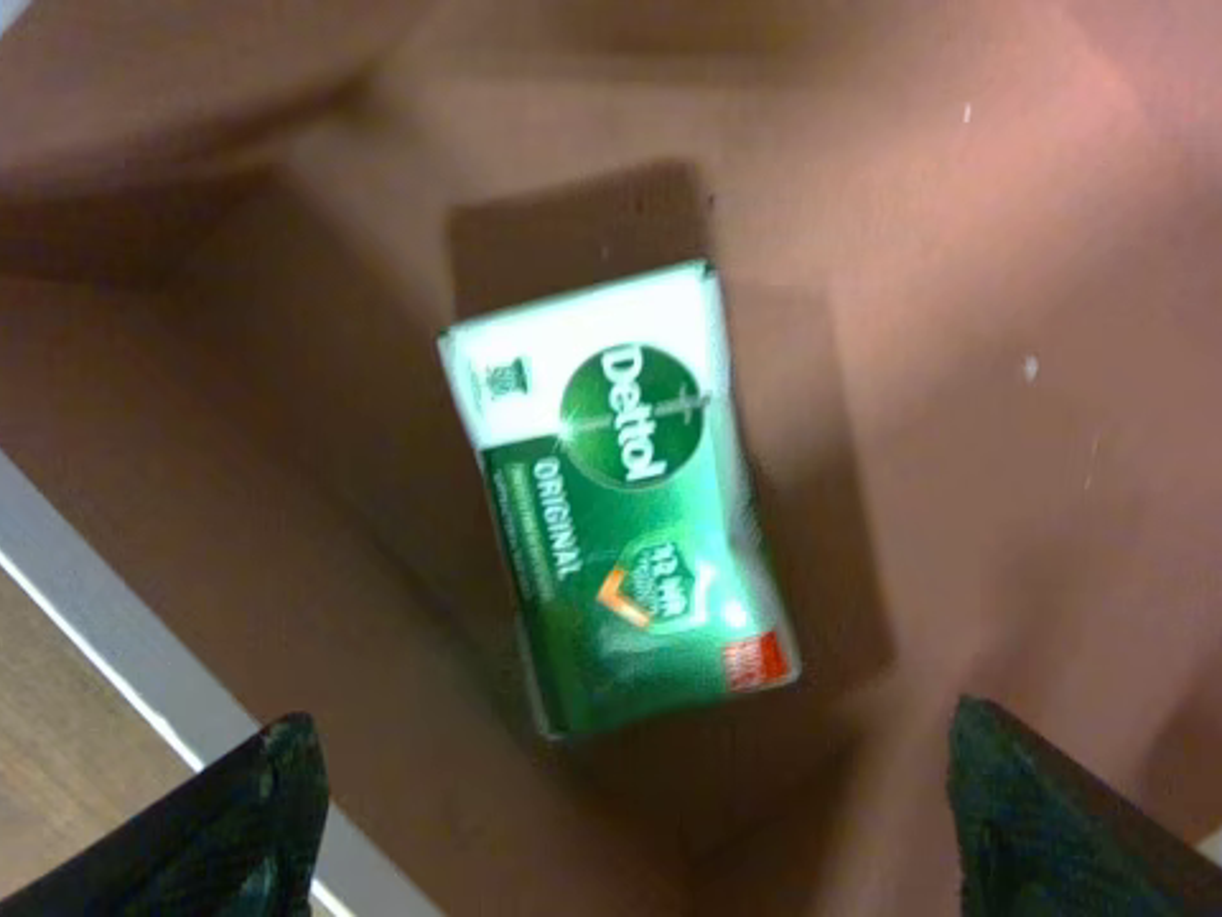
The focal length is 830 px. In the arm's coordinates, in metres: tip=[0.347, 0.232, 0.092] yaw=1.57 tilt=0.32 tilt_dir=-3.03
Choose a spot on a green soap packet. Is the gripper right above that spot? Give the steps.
Green soap packet: at (614, 497)
Where the gripper would land: (620, 594)
Gap right in the picture ~ -0.001 m
Gap up in the picture ~ 0.019 m
Picture right, in the arm's axes = (cos(yaw), sin(yaw)) = (cos(1.57), sin(1.57)) = (0.001, 1.000)
Picture up, in the arm's axes = (-sin(yaw), cos(yaw)) = (-1.000, 0.001)
Move = gap right * picture right + gap up * picture up = -0.001 * (0.001, 1.000) + 0.019 * (-1.000, 0.001) = (-0.019, -0.001) m
Goal = tip + move = (0.347, 0.232) + (-0.019, -0.001) = (0.328, 0.231) m
Distance to move = sqrt((-0.019)**2 + (-0.001)**2) = 0.019 m
Lined up (within 0.02 m)? 0.019 < 0.02, so yes
